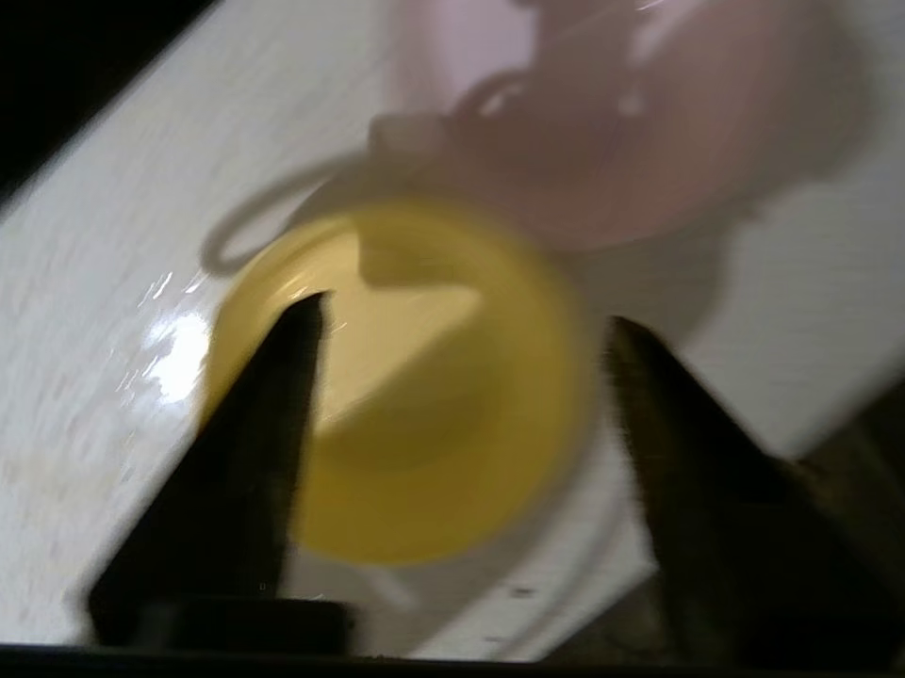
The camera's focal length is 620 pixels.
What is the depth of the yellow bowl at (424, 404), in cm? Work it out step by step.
Actual span ≈ 12.2 cm
Edge pixels: (299, 227), (507, 521)
Span in the image = √((507 - 299)² + (521 - 227)²) = 360 px
Depth = focal length × actual span / span in the image = 620 × 12.2 / 360 = 21.0 cm
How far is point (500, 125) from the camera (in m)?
0.215
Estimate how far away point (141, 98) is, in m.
0.195
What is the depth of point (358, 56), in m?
0.199
